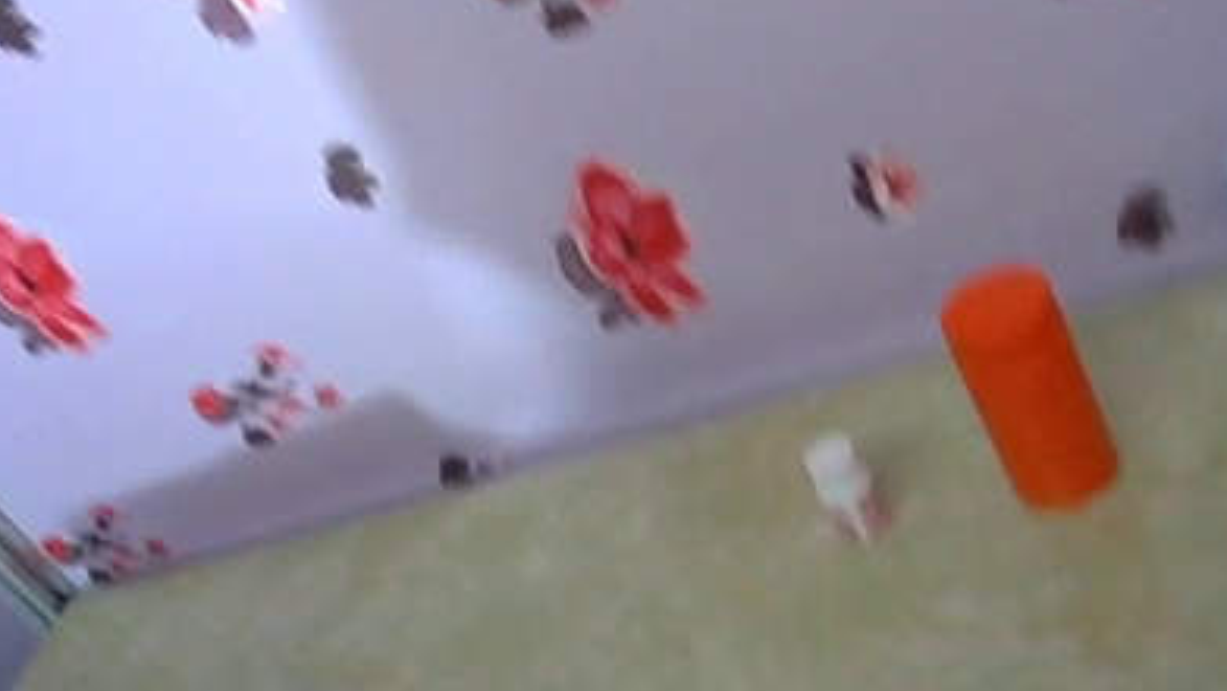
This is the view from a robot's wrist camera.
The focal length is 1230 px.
Query: Is a finger opening of 5 inches too small for the orange cylinder? Write 1 for yes and 0 for no.
Result: 0
Query: Horizontal centring check: should the orange cylinder move left or right, with the camera held still?
Result: left
